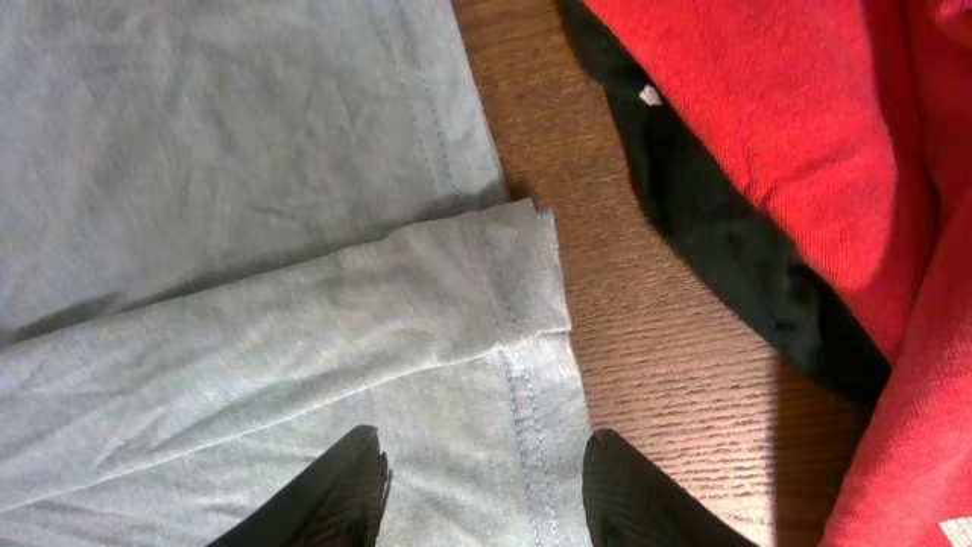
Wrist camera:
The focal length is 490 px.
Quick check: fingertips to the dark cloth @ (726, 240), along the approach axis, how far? About 2.0 inches.
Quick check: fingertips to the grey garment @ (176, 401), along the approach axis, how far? About 2.2 inches.
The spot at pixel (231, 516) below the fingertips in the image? Yes.
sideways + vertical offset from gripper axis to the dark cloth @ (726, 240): 2.5 inches right; 1.0 inches up.
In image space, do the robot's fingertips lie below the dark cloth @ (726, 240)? Yes.
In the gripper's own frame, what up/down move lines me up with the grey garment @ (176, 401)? 1.4 inches down.
